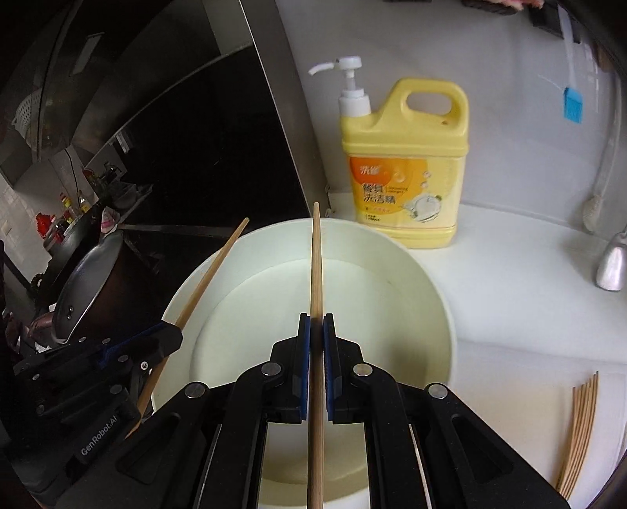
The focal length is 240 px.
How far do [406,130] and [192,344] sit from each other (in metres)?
0.33

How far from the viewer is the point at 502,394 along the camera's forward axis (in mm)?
156

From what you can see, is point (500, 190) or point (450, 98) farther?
point (500, 190)

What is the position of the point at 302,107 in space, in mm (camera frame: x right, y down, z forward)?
(-17, -215, 273)

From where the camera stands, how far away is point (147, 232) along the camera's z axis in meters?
0.57

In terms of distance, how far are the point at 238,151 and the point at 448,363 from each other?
334 millimetres

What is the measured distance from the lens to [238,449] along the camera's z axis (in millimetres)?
45

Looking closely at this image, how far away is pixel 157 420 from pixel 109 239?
14.77 inches

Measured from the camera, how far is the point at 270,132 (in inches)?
9.93

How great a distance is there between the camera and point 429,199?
241 mm

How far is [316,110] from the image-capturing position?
28.6cm

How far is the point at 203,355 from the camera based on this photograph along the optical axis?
25.1cm

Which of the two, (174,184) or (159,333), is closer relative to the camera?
(159,333)

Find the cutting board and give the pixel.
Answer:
(510,411)

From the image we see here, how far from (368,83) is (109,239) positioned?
44.0cm

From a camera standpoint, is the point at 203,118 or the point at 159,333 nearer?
the point at 159,333

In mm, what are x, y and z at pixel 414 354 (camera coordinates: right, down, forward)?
(94, 82, 203)

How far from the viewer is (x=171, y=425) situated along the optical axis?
51mm
